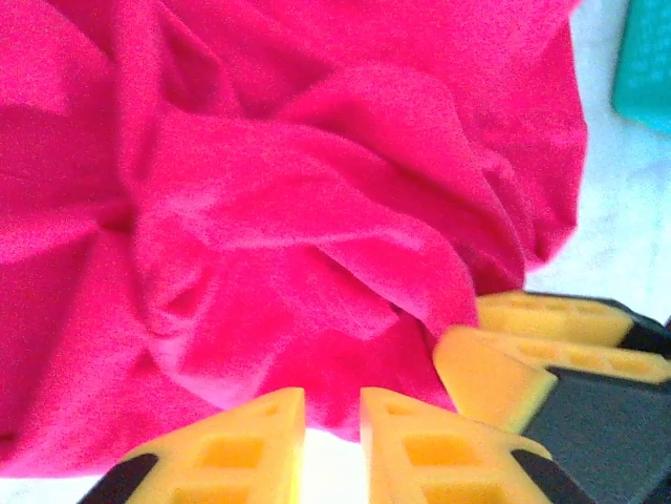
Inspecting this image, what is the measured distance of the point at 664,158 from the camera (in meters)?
0.376

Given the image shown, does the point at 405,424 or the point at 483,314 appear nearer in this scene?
the point at 405,424

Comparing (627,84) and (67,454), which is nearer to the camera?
(67,454)

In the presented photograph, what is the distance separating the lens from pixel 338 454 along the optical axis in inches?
9.50

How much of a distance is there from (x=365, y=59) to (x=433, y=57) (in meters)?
0.041

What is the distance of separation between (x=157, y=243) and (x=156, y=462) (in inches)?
3.45

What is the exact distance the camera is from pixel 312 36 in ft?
0.612

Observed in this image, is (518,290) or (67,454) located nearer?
(67,454)

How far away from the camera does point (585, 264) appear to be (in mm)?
340

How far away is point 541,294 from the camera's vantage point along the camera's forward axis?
0.168m

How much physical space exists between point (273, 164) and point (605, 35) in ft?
1.008

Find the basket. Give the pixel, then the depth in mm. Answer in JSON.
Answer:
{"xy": [650, 63], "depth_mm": 287}

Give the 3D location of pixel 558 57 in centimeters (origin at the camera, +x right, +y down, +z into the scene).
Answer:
(14.8, -12.7, 26.4)

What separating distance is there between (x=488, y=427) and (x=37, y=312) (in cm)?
14.9

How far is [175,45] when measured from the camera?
0.508ft

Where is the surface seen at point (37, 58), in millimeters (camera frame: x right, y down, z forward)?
(-97, -65, 135)

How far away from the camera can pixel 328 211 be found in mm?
140

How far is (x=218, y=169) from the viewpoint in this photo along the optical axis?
132 mm
